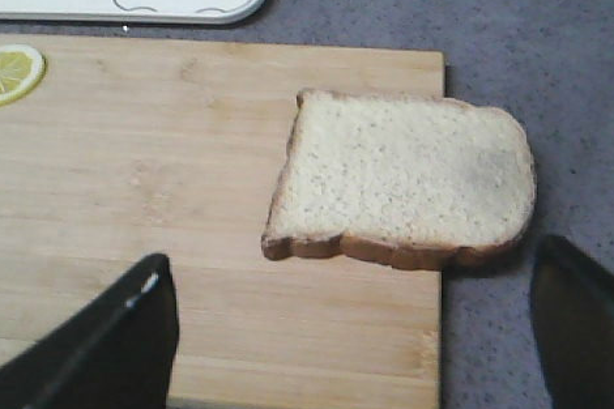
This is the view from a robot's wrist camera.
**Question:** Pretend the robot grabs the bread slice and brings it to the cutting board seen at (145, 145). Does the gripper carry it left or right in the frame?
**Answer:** Left

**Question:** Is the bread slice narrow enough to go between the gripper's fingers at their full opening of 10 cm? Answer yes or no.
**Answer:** No

